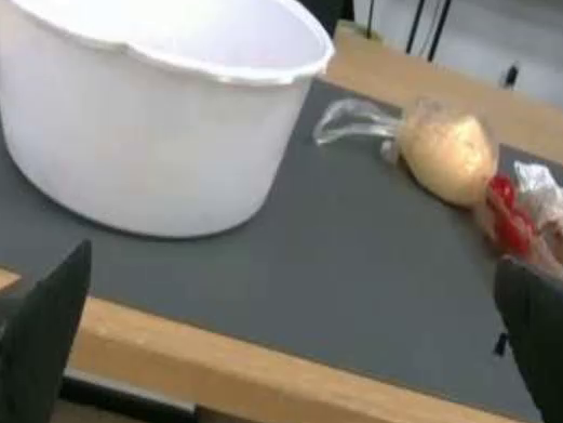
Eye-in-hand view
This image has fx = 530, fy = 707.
Can you measure the spot at (329, 290) to the white bowl at (142, 100)? Report lengths in centimetres. Answer in JSON. -> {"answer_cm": 14.7}
how far away is the spot at (406, 345) from the spot at (476, 149)
Report lengths in centimetres. Answer in JSON. -> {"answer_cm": 20.5}
Give me the direct distance from the spot at (561, 316) to the spot at (438, 147). Report lengths in centimetres. Answer in JSON. -> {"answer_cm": 38.1}
What's the 3D distance the spot at (287, 98) to the spot at (186, 156)? Report lengths in centimetres. Answer in JSON. -> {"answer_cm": 6.5}
Ranking the spot at (287, 98) and the spot at (476, 149) by distance from the camera, which comes out farther? Answer in JSON. -> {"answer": "spot at (476, 149)"}
